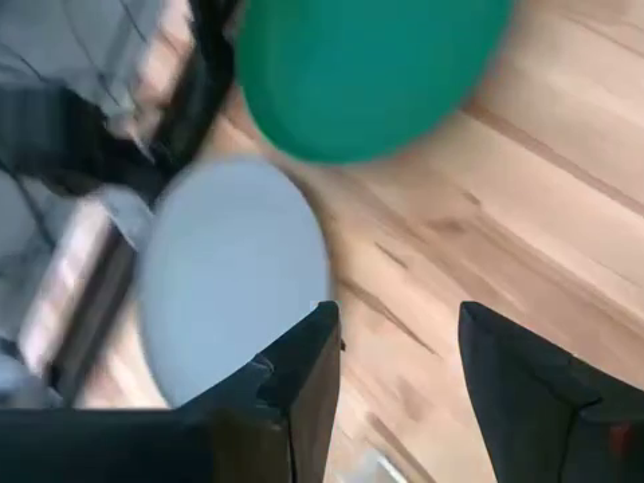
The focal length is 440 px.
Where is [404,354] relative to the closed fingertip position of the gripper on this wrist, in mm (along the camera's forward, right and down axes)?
(212, 40, 64)

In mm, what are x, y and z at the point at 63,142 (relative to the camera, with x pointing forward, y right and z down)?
(395, -219, -84)

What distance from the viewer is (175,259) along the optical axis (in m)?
0.486

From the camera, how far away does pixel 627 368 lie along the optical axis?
0.231m

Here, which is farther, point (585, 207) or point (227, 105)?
point (227, 105)

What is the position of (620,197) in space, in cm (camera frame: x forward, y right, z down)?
(23.9, 17.7, -2.6)

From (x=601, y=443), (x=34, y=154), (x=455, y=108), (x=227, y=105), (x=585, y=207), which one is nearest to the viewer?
(x=601, y=443)

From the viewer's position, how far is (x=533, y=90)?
0.274 m

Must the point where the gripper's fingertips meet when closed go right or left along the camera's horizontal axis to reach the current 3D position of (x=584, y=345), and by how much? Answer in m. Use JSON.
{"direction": "right", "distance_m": 0.137}

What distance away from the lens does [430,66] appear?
317 millimetres

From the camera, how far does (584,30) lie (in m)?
0.257

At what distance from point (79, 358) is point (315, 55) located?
477 millimetres

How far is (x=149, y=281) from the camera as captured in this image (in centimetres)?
50.0

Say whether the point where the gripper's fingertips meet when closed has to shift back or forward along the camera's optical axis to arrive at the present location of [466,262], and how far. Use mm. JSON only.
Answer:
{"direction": "forward", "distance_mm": 187}

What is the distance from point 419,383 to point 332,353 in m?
0.250

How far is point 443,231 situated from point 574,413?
257 millimetres

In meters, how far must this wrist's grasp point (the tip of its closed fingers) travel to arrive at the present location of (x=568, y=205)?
0.203

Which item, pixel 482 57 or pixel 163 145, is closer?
pixel 482 57

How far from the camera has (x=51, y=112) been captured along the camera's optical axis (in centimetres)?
39.4

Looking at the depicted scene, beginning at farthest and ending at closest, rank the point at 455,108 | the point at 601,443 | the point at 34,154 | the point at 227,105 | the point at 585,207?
the point at 227,105, the point at 34,154, the point at 455,108, the point at 585,207, the point at 601,443

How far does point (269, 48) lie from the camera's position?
40.5cm

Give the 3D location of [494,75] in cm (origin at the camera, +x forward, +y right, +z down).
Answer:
(29.1, 12.0, -11.5)

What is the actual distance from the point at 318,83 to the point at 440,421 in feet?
0.953

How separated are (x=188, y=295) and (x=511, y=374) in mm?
434

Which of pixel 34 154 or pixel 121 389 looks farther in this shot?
pixel 121 389

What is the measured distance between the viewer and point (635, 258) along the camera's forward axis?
0.764 feet

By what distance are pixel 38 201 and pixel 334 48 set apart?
109.03 inches
